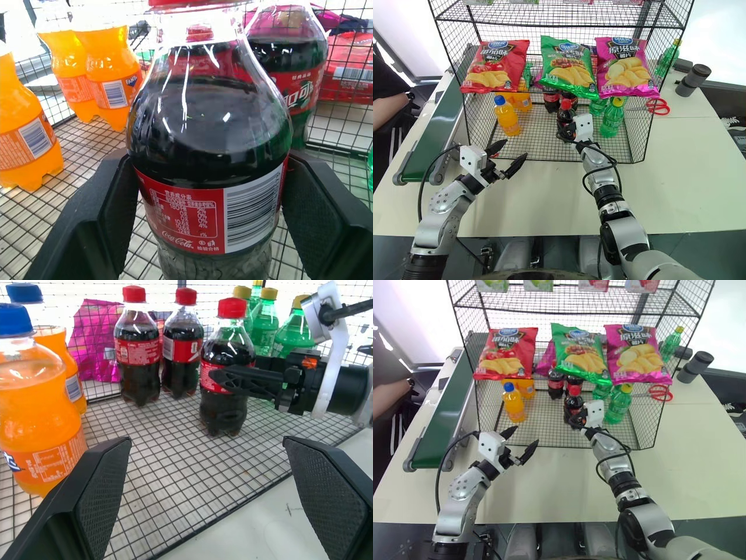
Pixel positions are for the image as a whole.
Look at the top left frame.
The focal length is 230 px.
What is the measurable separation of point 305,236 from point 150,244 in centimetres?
12.1

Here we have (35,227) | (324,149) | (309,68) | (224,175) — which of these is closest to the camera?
(224,175)

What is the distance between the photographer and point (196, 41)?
2.73 inches

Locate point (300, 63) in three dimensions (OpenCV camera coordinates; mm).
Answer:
(73, -48, 143)

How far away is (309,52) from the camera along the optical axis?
0.142 metres

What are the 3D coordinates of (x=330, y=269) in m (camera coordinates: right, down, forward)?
(0.040, 0.036, 0.063)

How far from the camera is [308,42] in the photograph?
14.1 centimetres

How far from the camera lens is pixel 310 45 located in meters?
0.142

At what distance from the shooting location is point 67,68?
279 mm

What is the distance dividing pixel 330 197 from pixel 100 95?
252mm

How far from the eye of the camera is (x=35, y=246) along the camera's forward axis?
17.4 centimetres

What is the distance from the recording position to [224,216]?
0.068 meters

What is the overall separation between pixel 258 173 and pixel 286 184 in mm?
27

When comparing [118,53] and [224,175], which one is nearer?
[224,175]

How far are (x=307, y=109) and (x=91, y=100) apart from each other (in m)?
0.254

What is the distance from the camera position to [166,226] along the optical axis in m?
0.077

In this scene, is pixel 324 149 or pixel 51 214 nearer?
pixel 51 214

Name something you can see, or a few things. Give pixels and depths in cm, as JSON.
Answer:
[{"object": "cola bottle", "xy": [213, 175], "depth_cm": 6.2}]
